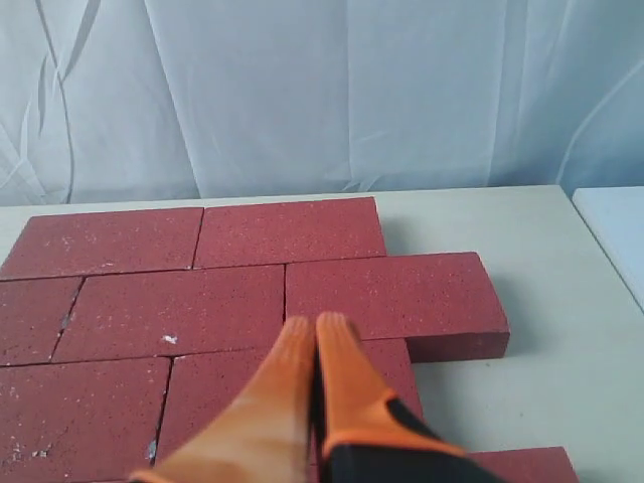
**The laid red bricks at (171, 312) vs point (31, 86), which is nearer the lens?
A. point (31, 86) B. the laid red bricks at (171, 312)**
B

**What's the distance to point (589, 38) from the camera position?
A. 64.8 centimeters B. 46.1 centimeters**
A

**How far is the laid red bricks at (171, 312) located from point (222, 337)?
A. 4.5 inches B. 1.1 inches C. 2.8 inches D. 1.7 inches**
C

